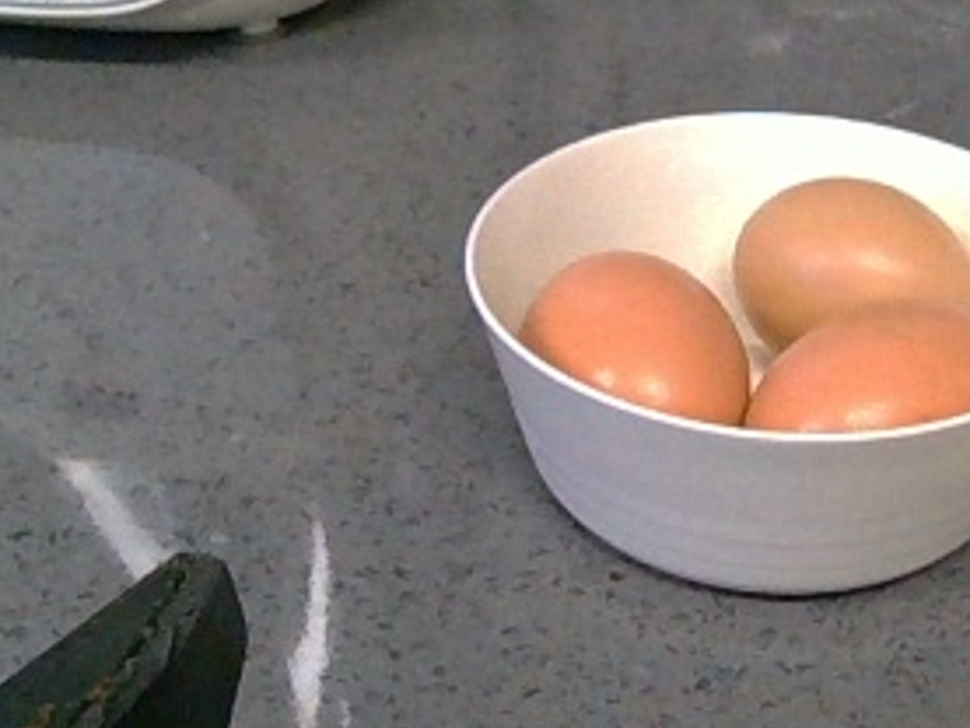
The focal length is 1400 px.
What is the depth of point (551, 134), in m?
0.413
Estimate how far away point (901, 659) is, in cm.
23.6
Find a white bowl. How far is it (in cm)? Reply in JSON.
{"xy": [723, 505], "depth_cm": 22.7}
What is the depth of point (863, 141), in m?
0.304
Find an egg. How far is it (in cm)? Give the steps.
Location: (632, 323)
Edge pixels: (539, 294), (748, 363)
Size in pixels = √((748 − 539)² + (363 − 294)²) = 220 px
Physical size ≈ 4.1 cm
Distance from the camera = focal length × physical size / size in pixels = 1400 × 4.1 / 220 = 26.1 cm
